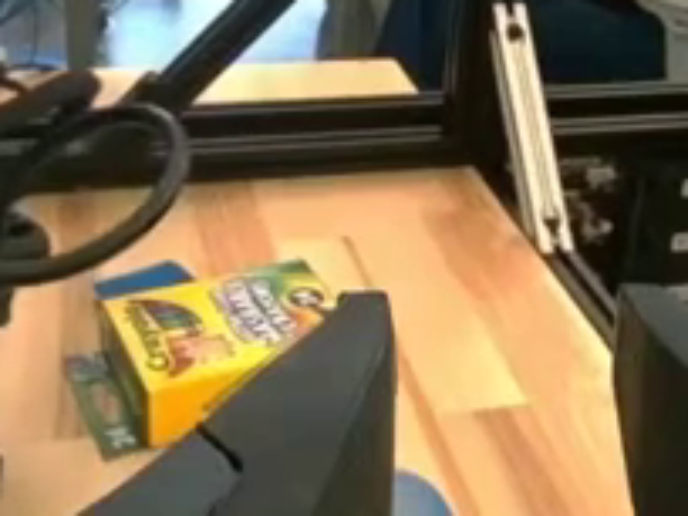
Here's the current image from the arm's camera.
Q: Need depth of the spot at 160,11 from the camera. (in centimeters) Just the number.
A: 304
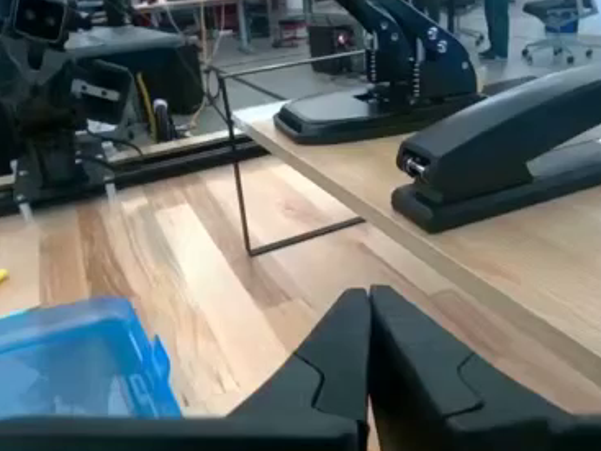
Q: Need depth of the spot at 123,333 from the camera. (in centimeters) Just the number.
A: 44
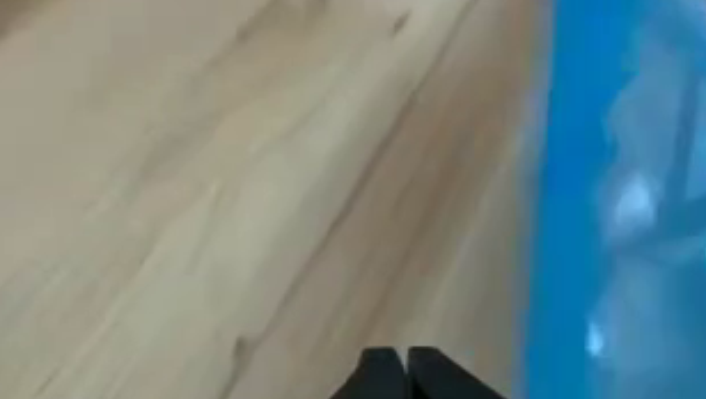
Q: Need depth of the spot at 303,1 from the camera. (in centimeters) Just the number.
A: 25
